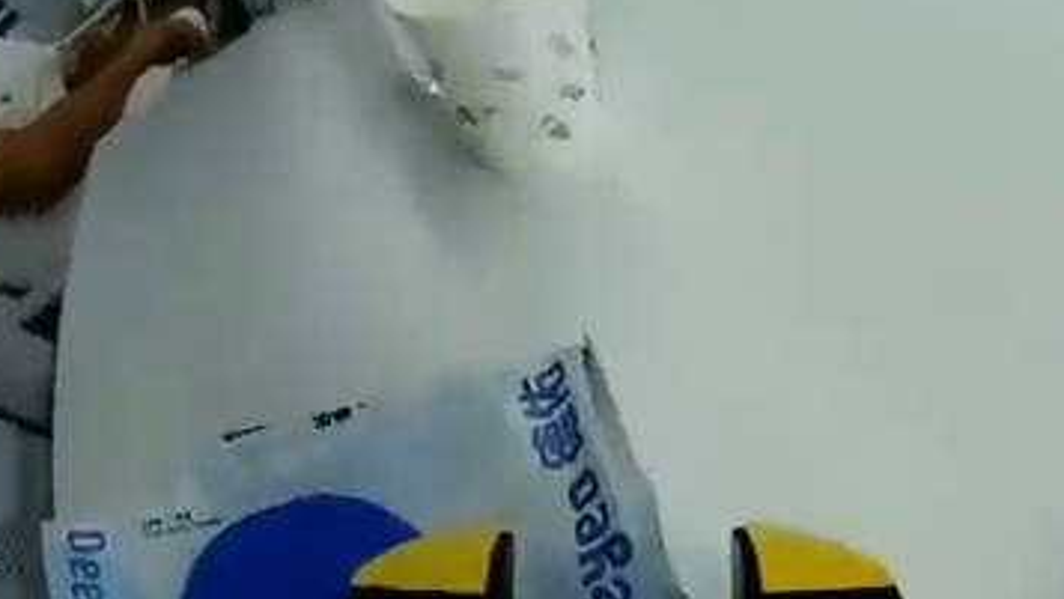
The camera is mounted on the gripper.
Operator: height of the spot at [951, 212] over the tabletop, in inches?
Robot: 0.0
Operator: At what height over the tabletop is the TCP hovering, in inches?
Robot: 1.0
